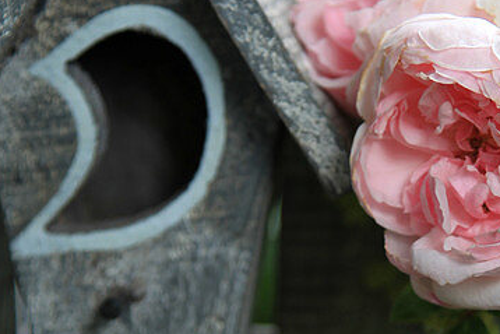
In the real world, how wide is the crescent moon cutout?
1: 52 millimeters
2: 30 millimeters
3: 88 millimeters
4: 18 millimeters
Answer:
1
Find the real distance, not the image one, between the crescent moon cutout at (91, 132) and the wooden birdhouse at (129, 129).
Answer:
19 millimeters
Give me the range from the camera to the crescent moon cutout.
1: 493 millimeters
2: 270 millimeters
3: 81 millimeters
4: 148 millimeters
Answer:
1
